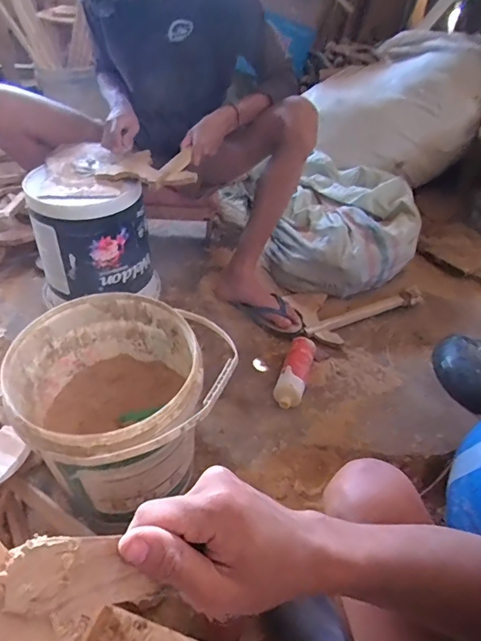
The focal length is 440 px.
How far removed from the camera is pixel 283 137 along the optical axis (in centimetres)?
104.5

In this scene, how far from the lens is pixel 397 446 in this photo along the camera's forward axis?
992mm

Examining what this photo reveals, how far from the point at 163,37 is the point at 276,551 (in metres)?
1.17

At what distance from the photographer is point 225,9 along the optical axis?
102.3 centimetres

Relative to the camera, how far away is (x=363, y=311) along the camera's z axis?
4.107 feet

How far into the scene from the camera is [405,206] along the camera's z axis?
4.234 feet

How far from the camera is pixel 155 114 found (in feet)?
3.82

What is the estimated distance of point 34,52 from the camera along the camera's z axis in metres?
1.83

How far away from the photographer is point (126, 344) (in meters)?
0.86

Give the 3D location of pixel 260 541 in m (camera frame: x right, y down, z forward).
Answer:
(0.012, 0.132, 0.264)

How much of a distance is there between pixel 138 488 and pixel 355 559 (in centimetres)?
51.6

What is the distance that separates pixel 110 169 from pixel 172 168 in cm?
15.7

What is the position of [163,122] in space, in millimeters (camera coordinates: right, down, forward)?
(-205, -528, 1179)

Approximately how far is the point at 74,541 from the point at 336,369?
3.128 feet

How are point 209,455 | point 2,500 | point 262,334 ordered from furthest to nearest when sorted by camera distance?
1. point 262,334
2. point 209,455
3. point 2,500

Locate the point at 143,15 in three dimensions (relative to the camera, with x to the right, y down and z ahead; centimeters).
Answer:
(-22.3, -70.4, 101.7)

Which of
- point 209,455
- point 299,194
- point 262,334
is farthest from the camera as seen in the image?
point 299,194

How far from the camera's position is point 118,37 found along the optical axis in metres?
1.06

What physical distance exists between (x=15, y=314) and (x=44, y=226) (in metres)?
0.34

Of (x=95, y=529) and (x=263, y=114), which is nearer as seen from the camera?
(x=95, y=529)

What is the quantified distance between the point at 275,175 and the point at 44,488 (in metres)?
0.86

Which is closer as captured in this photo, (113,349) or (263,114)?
(113,349)

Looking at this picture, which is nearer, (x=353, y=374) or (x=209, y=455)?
(x=209, y=455)
